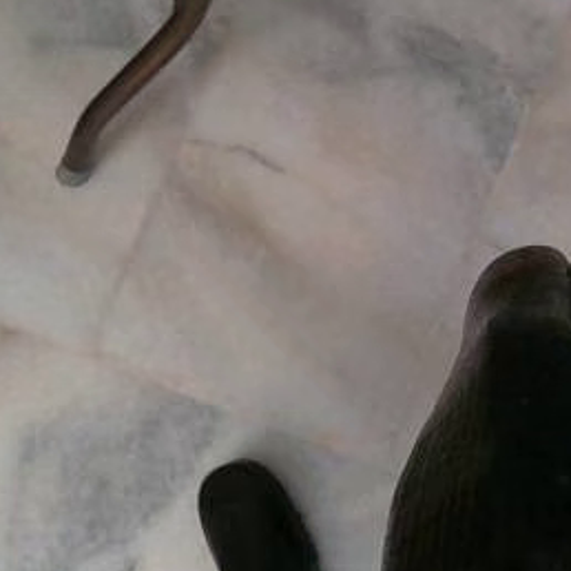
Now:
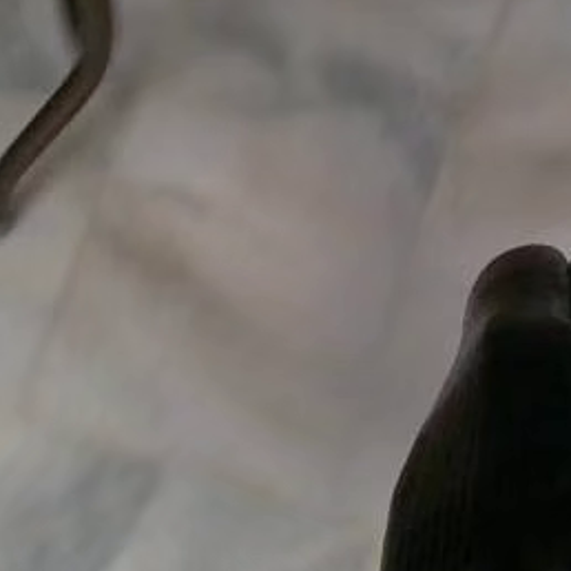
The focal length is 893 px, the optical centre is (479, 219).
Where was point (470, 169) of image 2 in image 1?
[542, 141]
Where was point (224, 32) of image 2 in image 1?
out of view
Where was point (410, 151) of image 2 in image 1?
[483, 121]
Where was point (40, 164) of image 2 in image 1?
[120, 117]
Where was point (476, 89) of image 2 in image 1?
[552, 64]
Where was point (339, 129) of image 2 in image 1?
[414, 96]
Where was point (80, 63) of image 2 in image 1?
[177, 11]
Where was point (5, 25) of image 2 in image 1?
out of view
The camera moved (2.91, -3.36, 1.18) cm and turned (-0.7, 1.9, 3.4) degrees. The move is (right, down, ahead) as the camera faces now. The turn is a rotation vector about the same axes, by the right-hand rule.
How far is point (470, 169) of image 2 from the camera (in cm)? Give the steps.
In image 1: (542, 141)
Lens distortion: small
Corrected for the turn = (542, 141) rotated by (0.7, -1.9, -3.4) degrees = (507, 127)
Disparity in y = 127 − 169 = -42 px
Pixels from centre = 127 − 219 = -92 px
Depth = (focal length × move down − pixels from centre × move ahead) ÷ disparity = (893 × (-3.36) − (-92) × 1.18) ÷ (-42) = (-3000.48 − (-108.56)) ÷ (-42) = -2891.92 ÷ (-42) = 68.9 cm
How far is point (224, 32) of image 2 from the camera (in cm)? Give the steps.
In image 1: out of view, so can't triangulate
Depth by eye ≈ 78.4 cm
